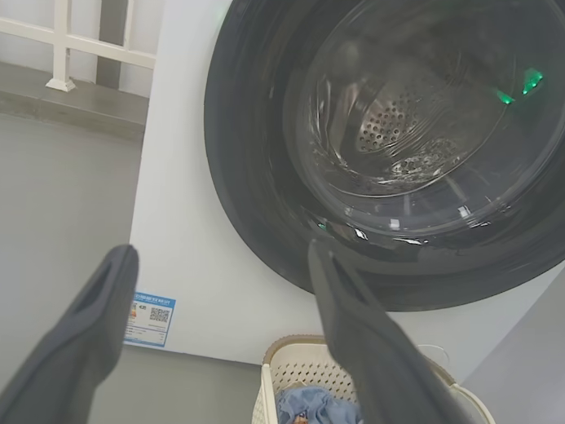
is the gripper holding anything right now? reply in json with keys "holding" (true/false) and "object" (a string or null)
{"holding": false, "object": null}

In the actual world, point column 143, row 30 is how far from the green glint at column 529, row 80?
44in

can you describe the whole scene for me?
a white front-loading washing machine with a big dark round door takes up most of the view, with a blue and white sticker near one corner. below it there's a cream basket with some blue fabric inside, and a white railing shows at the top left above a grey floor. two dark gripper fingers reach in from the bottom, open and empty.

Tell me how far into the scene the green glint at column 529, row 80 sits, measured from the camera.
18in

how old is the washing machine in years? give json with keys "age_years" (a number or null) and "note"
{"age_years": null, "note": "can't tell its age from the photo"}

